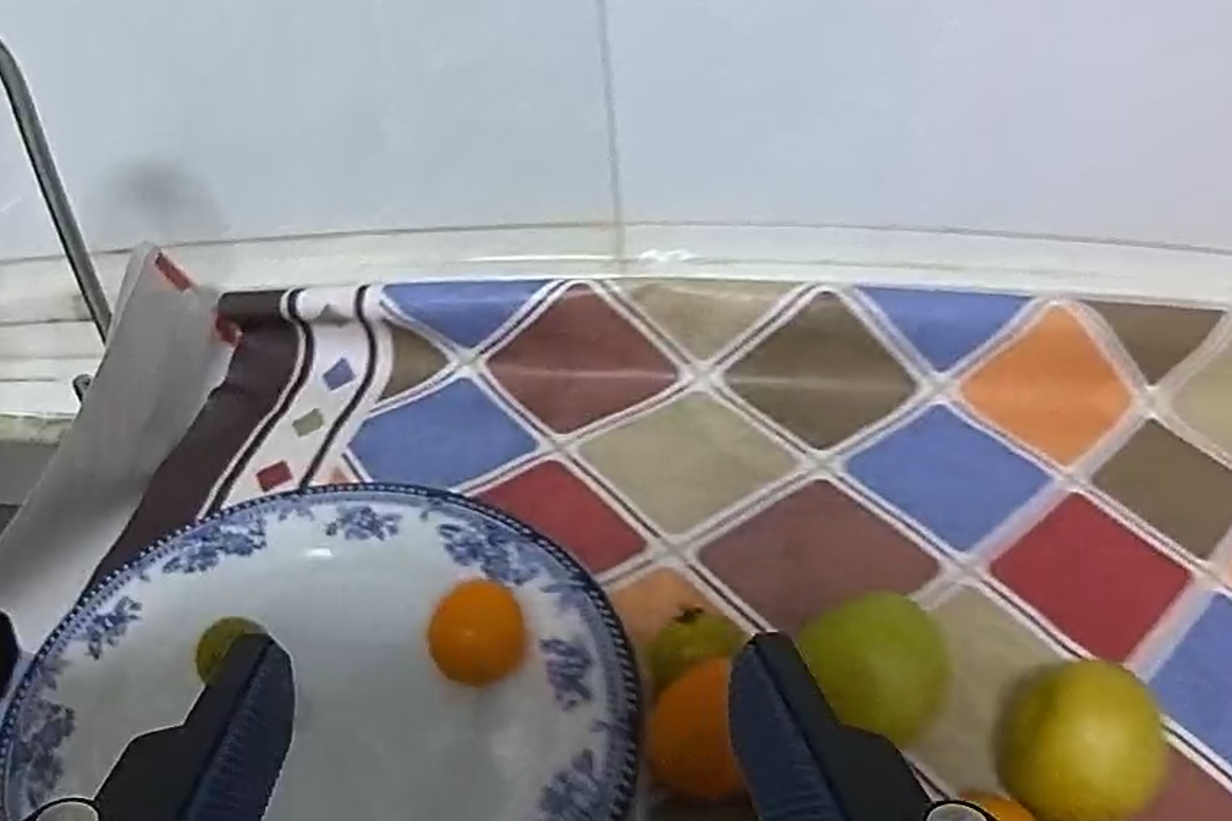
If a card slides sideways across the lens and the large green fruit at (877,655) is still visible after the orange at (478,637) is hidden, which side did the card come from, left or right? left
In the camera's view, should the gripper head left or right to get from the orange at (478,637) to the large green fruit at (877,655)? right
